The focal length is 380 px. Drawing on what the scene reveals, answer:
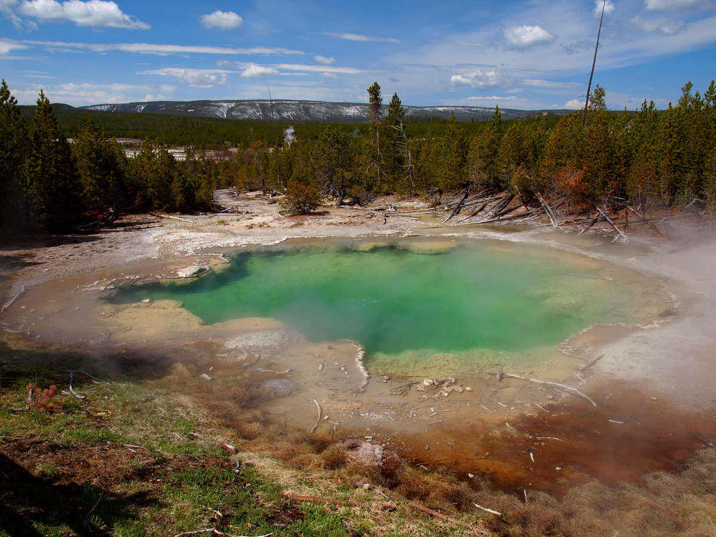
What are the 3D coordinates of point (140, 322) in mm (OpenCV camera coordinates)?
(-6246, 1551, 10797)

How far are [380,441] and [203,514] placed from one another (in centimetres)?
319

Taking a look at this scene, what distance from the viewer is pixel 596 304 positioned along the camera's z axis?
12.0 m

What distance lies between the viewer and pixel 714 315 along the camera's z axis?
10375mm

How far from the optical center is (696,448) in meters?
6.16

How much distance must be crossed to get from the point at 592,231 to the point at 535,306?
37.5 ft

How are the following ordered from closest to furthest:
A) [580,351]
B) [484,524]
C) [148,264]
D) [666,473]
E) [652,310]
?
1. [484,524]
2. [666,473]
3. [580,351]
4. [652,310]
5. [148,264]

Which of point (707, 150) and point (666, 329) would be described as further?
point (707, 150)

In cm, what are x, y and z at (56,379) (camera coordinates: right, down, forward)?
(-550, 202, 685)

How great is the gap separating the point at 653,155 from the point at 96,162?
31662mm

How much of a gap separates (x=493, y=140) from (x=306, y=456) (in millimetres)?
28080

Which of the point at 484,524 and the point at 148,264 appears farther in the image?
the point at 148,264

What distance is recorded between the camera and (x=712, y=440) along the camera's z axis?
20.7 feet

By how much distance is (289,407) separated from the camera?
24.5 ft

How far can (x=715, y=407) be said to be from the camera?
7.05m

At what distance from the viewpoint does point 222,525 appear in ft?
13.2

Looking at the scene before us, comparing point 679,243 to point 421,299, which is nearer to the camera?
point 421,299

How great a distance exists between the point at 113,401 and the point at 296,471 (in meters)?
3.52

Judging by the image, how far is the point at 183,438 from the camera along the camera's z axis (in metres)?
5.73

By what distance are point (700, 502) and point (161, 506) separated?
6.67 m

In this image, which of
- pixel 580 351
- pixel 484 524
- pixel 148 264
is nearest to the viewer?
pixel 484 524

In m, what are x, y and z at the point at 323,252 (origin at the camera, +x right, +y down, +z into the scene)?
(-1.79, -0.81, 19.31)

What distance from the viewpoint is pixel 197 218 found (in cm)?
2719
